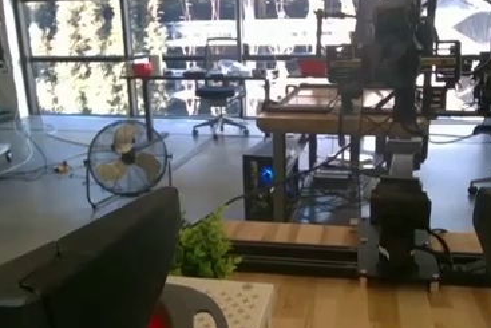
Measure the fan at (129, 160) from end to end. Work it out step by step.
True size: about 55.8 cm
Edges: (95, 137), (159, 180)
Size in the image = sqrt((159 - 95)^2 + (180 - 137)^2) = 77 px
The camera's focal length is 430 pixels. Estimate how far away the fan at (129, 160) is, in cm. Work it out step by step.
Distance = focal length * true size / size in the image = 430 * 55.8 / 77 = 311.6 cm
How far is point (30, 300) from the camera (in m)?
0.055
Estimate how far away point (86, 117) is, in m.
5.010
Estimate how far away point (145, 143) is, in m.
3.248
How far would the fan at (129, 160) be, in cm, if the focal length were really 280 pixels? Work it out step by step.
Distance = focal length * true size / size in the image = 280 * 55.8 / 77 = 202.9 cm
